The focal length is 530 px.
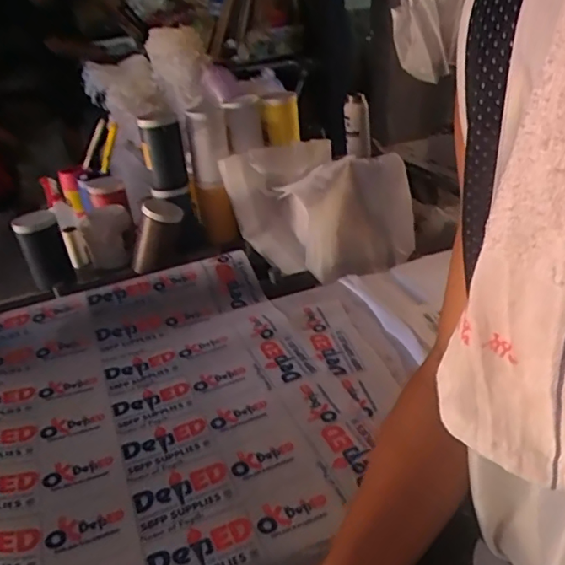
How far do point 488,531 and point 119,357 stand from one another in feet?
2.42

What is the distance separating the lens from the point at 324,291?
1.16 metres

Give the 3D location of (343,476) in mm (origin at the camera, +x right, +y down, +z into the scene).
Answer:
(82, 261, 706)

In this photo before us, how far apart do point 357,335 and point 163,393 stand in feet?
1.22

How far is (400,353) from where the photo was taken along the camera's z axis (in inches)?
36.77

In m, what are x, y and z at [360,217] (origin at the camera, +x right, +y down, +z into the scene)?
(0.183, -0.153, 1.234)

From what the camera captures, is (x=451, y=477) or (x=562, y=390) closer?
(x=562, y=390)

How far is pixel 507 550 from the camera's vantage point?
40.6 centimetres

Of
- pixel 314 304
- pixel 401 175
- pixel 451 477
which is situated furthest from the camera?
pixel 401 175

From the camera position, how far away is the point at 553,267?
0.804ft

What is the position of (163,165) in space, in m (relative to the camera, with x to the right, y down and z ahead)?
(-0.293, -0.287, 1.292)

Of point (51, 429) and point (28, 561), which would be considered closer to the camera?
point (28, 561)

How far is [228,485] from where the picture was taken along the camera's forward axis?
71.0 centimetres

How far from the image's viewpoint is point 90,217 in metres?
1.29

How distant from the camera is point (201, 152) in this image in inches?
50.31

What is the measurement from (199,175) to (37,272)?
460 millimetres

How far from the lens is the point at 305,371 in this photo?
0.91 meters

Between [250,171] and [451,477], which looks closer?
[451,477]

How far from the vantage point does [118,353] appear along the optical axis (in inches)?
39.09

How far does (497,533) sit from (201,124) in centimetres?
107.6

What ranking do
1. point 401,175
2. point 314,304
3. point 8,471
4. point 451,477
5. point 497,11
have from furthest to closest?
point 401,175 → point 314,304 → point 8,471 → point 451,477 → point 497,11

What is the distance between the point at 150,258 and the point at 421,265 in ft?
2.09

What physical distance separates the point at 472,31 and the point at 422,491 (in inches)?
12.62
